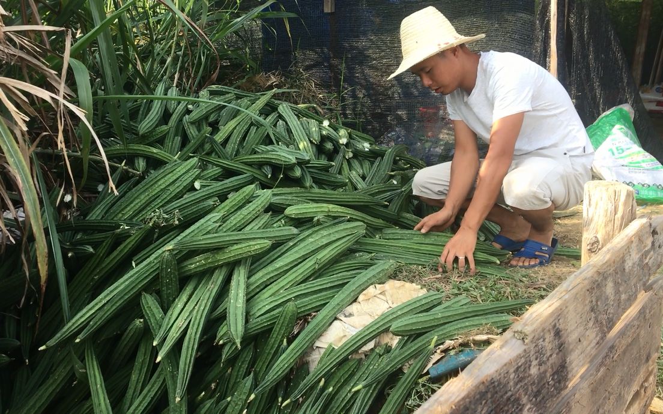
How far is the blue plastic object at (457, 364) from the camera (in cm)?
203.9
